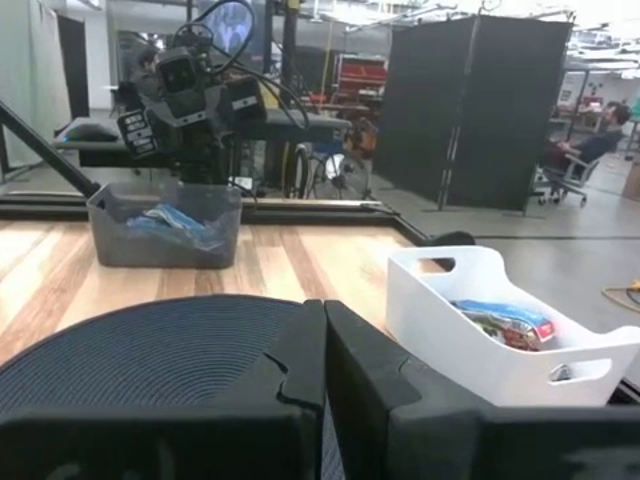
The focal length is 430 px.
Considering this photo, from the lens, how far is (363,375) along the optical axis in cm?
7.0

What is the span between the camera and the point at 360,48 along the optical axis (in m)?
4.49

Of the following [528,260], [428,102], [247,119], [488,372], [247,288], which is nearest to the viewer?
[488,372]

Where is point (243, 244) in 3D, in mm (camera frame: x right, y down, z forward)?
(-119, 7, 662)

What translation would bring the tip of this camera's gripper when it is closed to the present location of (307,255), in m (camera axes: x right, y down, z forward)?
(-0.021, 0.003, 0.538)

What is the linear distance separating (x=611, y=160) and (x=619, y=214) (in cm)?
67.0

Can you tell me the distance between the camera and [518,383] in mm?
318

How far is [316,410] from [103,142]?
1153 mm

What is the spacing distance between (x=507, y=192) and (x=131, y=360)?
4431 mm

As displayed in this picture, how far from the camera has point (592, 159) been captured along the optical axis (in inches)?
191.64

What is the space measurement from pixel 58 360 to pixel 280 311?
0.22m

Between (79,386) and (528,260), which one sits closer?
(79,386)

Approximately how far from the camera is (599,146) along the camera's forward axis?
4828 millimetres

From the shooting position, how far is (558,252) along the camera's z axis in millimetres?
3536

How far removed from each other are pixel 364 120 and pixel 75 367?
4.67m

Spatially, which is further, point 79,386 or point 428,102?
point 428,102

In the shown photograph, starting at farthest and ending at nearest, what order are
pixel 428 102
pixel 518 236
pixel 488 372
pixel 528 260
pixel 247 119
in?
pixel 428 102 → pixel 518 236 → pixel 528 260 → pixel 247 119 → pixel 488 372

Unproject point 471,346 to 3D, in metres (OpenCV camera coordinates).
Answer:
(0.111, 0.078, 0.329)

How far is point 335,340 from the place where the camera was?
8.5 centimetres

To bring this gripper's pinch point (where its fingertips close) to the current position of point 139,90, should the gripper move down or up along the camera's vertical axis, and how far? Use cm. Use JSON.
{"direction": "up", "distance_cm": 21.1}

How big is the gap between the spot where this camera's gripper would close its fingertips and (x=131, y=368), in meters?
0.31

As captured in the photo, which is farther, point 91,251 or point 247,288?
point 91,251

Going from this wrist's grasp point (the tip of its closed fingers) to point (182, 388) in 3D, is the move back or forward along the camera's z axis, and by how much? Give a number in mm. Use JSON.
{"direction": "forward", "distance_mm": 230}

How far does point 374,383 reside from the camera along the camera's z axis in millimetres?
66

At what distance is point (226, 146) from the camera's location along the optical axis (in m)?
0.60

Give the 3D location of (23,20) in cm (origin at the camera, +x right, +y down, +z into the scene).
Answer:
(-246.1, -182.5, 336.6)

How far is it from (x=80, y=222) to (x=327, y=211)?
44.3 cm
